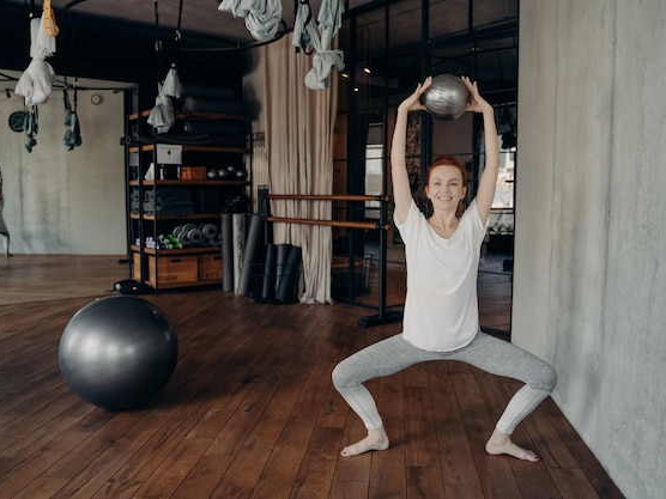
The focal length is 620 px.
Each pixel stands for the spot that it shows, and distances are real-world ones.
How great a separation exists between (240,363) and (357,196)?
6.63ft

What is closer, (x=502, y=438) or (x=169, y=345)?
(x=502, y=438)

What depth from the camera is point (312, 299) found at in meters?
6.35

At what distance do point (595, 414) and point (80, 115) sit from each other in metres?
7.82

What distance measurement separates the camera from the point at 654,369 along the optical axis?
2.01 meters

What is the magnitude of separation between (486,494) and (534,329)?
5.17 ft

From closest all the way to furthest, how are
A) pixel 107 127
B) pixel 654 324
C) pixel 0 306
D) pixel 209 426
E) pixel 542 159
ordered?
pixel 654 324 < pixel 209 426 < pixel 542 159 < pixel 0 306 < pixel 107 127

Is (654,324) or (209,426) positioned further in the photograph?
(209,426)

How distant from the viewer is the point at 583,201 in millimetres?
2782

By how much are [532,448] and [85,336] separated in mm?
2164

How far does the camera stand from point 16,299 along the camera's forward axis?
641cm

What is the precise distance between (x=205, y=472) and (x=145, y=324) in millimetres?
930

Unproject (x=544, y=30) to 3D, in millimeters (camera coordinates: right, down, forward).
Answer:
(1220, -1265, 3565)

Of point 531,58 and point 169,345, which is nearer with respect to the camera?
point 169,345

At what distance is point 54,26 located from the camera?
374cm

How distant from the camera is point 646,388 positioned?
208 centimetres

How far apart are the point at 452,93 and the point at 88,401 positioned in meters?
2.31

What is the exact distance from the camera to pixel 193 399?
3395 millimetres

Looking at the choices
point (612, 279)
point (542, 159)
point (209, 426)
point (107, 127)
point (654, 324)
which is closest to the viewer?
point (654, 324)

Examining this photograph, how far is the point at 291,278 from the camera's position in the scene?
6.33 metres

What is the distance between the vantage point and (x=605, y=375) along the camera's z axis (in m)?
2.48

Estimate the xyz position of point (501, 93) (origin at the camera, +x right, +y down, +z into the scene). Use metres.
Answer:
(1.43, -1.33, 5.26)

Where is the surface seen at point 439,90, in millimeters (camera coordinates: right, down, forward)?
(440, -662, 2565)
